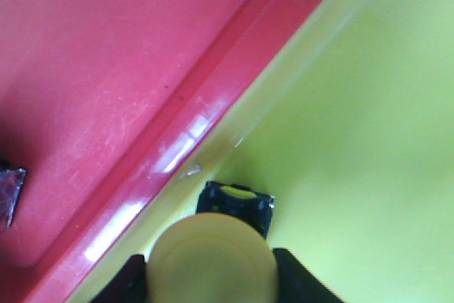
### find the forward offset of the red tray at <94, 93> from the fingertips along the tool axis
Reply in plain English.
Looks like 7.5cm.

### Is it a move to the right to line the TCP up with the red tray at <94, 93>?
no

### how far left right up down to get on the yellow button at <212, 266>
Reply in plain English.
Jog 0.0cm left and 1.3cm up.

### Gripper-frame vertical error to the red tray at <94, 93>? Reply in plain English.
Looks like 4.6cm up.

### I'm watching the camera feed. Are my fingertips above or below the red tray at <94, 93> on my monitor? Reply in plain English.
The fingertips appear below the red tray at <94, 93> in the image.

